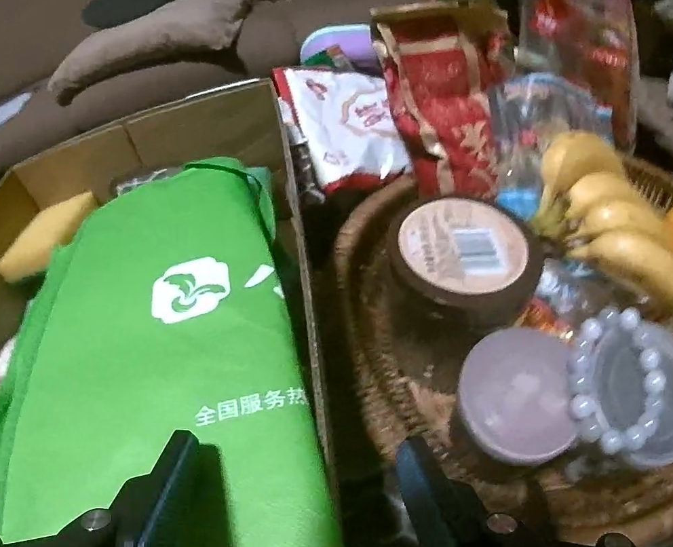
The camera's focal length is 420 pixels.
Depth reading at the wicker basket at pixel x=368, y=370? Round it.
Answer:
24 cm
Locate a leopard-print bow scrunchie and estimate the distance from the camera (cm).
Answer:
Leopard-print bow scrunchie not visible
